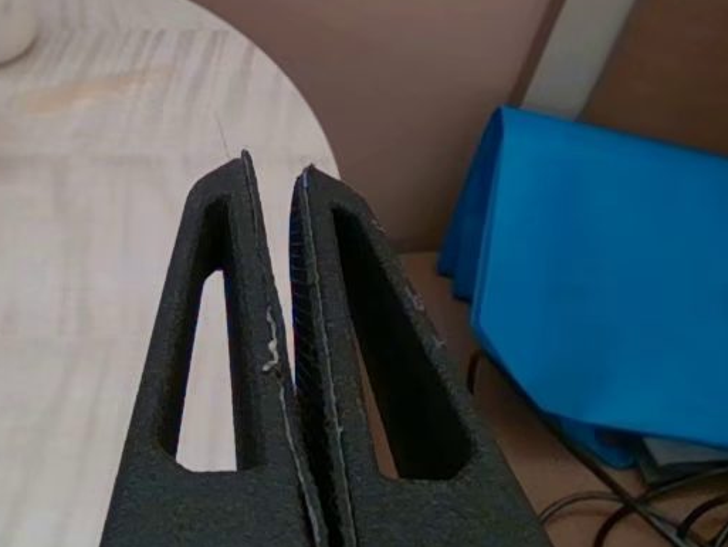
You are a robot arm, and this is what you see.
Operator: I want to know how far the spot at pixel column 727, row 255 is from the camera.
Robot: 78.1 centimetres.
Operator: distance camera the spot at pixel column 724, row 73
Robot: 78.3 centimetres.
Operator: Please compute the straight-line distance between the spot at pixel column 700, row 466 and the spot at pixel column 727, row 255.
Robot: 16.9 centimetres.
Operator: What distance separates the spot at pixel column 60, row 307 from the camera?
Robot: 40.9 centimetres.
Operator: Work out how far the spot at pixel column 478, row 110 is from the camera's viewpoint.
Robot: 89.9 centimetres.
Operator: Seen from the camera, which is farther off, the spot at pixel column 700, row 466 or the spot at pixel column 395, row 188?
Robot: The spot at pixel column 395, row 188.
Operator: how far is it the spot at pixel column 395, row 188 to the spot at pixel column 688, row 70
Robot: 30.2 centimetres.
